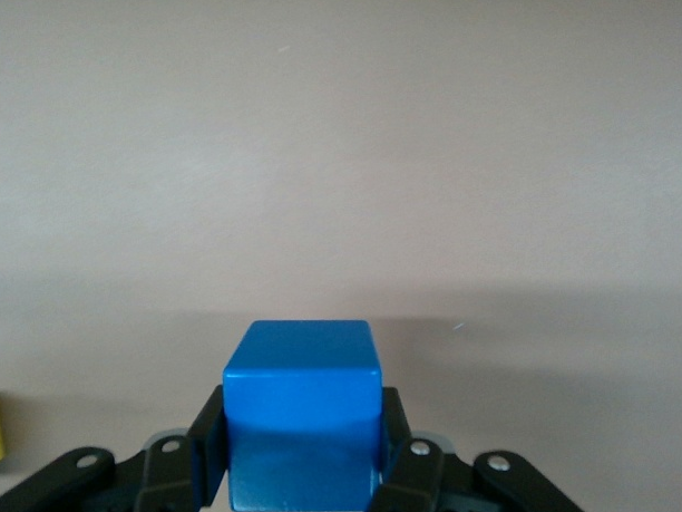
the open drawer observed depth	open drawer not found
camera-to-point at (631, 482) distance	27.5 cm
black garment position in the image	no black garment visible
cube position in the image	(302, 432)
